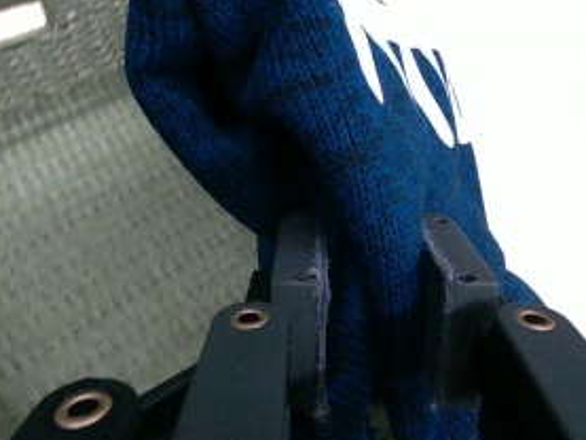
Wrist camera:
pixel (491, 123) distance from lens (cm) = 48.9
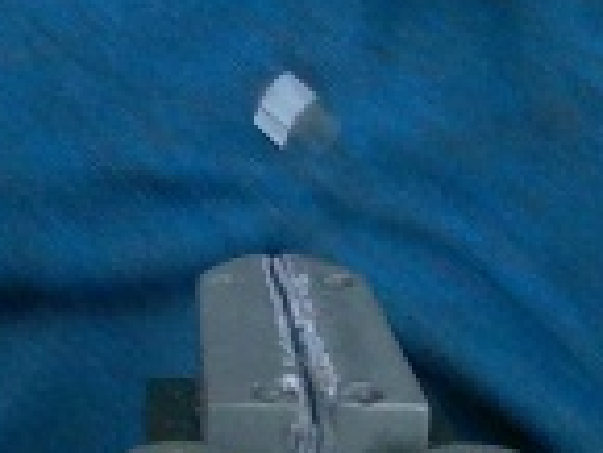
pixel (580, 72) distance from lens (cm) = 17.8
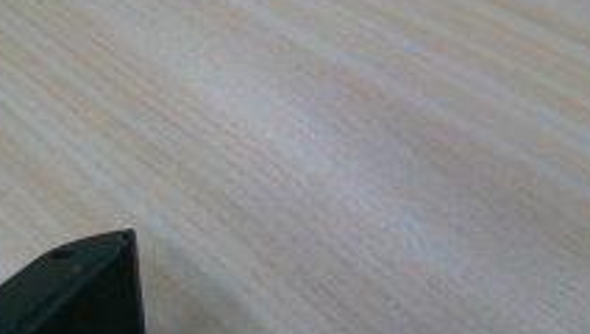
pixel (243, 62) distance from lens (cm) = 13.1
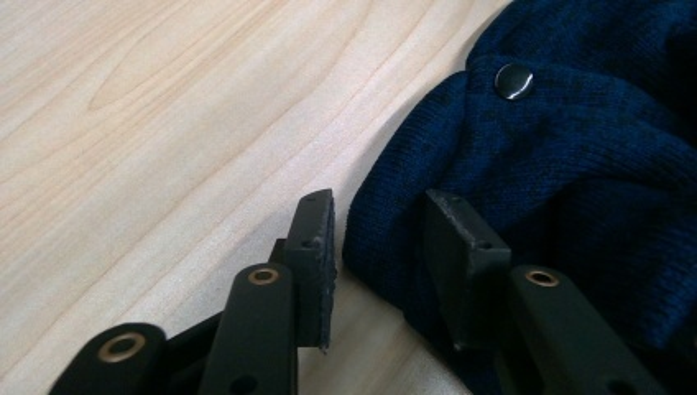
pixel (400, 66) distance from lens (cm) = 14.1
